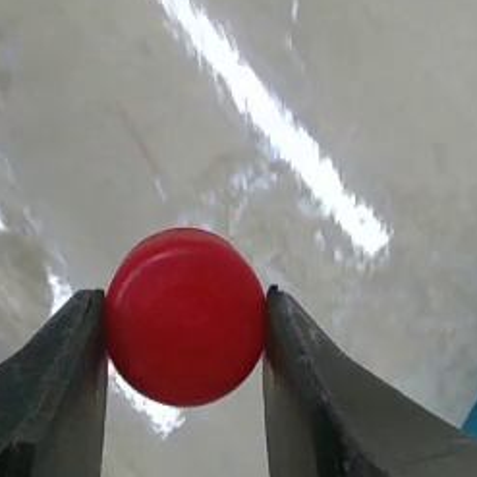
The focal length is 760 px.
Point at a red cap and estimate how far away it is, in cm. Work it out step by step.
Position in the image: (184, 306)
Opposite edges: (186, 228), (186, 406)
Span in the image = 406 - 228 = 178 px
True span: about 3.3 cm
Distance = focal length * true span / span in the image = 760 * 3.3 / 178 = 14.1 cm
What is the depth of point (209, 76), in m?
0.338
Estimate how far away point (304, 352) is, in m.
0.109
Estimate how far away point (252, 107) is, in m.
0.342
